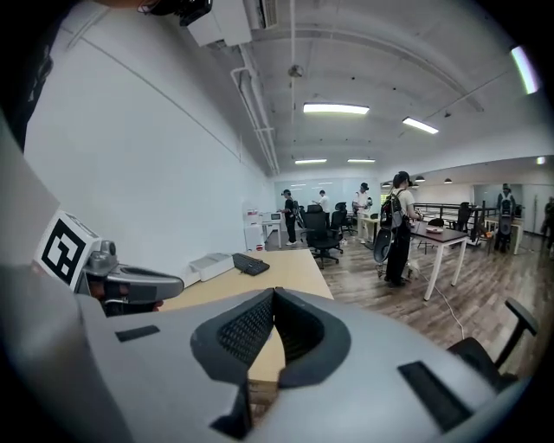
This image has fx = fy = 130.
Looking from the camera, how much further away is pixel [333, 150] than pixel [303, 118]?
1) 2.22m
2) 0.80m
3) 1.12m
4) 1.58m
Answer:
4
Tell me the distance from the viewpoint to pixel [320, 121].
1) 1.87m
2) 3.13m
3) 1.12m
4) 0.67m
Answer:
2
What's the range from the camera to pixel [271, 141]?
1) 1.25m
2) 2.70m
3) 5.81m
Answer:
2
How much distance separates the camera from pixel [312, 138]?
1) 1.97m
2) 4.12m
Answer:
2
